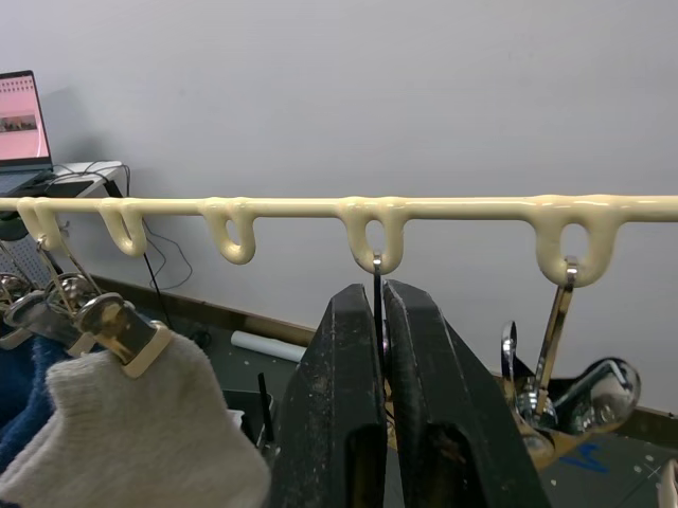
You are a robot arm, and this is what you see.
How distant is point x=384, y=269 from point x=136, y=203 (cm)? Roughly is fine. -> Roughly 8 cm.
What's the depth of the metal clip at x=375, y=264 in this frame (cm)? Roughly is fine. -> Maybe 11 cm.
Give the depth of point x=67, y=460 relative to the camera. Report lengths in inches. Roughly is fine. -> That's 5 in.
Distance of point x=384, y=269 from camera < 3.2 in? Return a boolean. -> false
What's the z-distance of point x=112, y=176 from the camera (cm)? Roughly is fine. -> 95 cm.
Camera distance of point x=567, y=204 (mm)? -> 88 mm.
